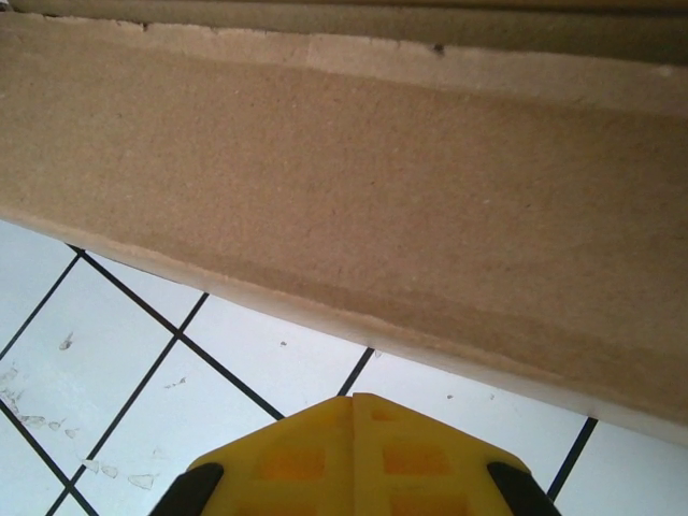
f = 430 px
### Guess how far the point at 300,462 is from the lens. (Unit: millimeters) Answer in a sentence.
The point at 300,462 is at a depth of 72 mm.

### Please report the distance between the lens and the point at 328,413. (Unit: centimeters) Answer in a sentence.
Measured from the camera, the point at 328,413 is 8.1 cm away.

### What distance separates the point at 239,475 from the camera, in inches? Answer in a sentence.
In this image, the depth of the point at 239,475 is roughly 2.4 in.

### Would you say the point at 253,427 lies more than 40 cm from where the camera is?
no

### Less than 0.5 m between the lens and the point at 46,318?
yes

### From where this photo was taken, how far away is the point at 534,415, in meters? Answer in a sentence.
Looking through the camera, the point at 534,415 is about 0.191 m away.

